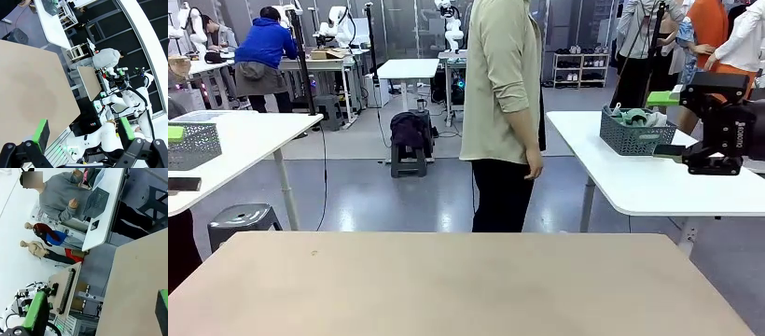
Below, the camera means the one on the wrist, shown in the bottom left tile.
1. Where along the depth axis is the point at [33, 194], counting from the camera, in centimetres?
From where the picture was taken, the point at [33, 194] is about 495.9 centimetres away.
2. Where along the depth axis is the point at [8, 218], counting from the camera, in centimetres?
From where the picture was taken, the point at [8, 218] is about 468.3 centimetres away.
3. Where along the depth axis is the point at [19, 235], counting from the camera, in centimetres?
From where the picture was taken, the point at [19, 235] is about 474.9 centimetres away.
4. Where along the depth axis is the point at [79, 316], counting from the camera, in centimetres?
From where the picture was taken, the point at [79, 316] is about 212.2 centimetres away.
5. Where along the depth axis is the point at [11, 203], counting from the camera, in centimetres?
From where the picture was taken, the point at [11, 203] is about 474.8 centimetres away.
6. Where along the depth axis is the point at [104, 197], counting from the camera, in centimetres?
From where the picture was taken, the point at [104, 197] is about 168.7 centimetres away.
